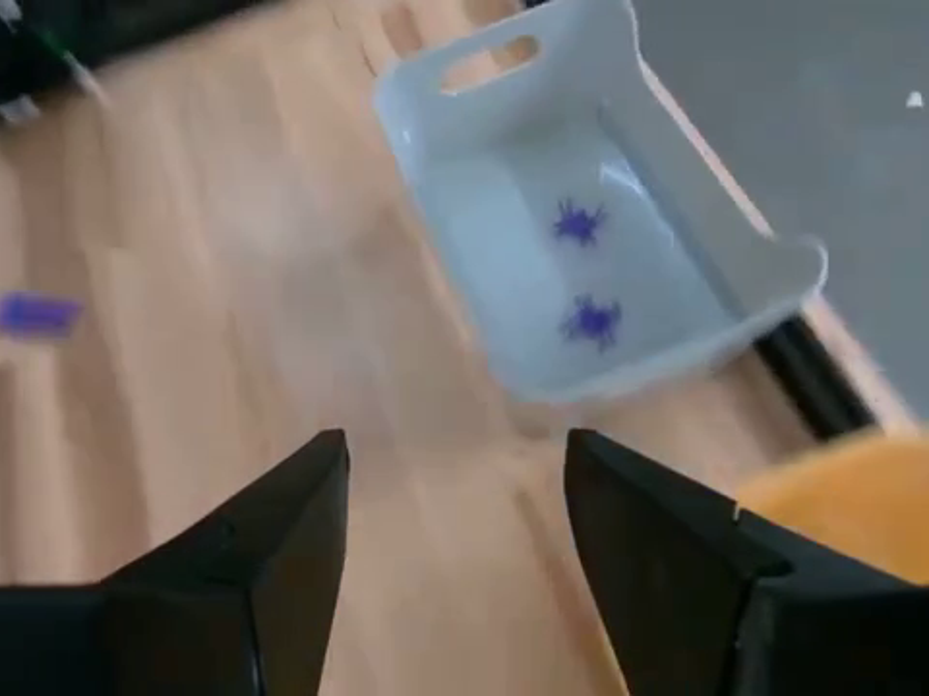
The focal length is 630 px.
**Seen from the wrist camera, should the robot steer its gripper right or left to retreat from the purple trinket?**
Right

**Were the purple trinket dragged directly toward the gripper, would it drift right or left in this view?**
Right

